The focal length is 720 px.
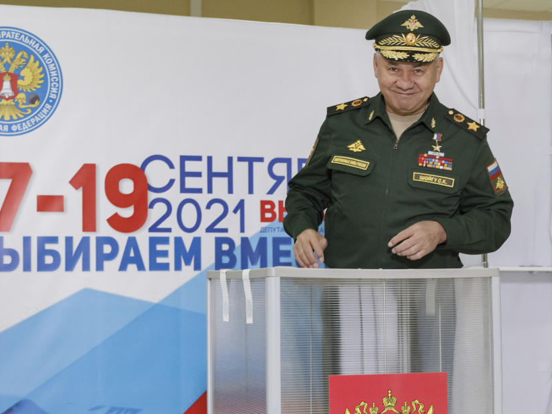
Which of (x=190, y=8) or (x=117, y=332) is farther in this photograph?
(x=190, y=8)

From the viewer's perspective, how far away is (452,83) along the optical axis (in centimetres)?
308

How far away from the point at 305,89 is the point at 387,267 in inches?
58.4

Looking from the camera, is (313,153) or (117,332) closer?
(313,153)

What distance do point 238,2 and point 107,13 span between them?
151 inches

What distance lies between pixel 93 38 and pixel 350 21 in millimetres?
4243

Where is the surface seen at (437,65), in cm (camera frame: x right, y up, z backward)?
(42, 37, -189)

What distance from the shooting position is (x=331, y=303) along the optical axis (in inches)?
55.2

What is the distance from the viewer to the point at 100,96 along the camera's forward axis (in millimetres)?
2942

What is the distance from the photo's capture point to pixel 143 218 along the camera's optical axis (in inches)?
116

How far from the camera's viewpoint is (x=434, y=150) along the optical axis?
1.87m

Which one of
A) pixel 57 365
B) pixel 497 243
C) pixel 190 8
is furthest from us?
pixel 190 8

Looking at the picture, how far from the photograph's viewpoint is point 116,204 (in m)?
2.93

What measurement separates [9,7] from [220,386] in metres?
1.91

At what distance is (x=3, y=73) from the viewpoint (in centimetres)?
285

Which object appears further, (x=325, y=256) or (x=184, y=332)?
(x=184, y=332)

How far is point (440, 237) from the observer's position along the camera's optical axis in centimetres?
165

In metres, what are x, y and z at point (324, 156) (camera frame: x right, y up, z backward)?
(0.13, 0.14, -1.98)

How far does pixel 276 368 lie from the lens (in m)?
1.34

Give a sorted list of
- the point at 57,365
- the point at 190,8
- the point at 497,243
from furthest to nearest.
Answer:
the point at 190,8
the point at 57,365
the point at 497,243

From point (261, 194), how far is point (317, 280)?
5.64ft

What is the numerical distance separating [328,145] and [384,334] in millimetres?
713

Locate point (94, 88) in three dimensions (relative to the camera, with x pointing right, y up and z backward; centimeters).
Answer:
(-74, 48, -293)
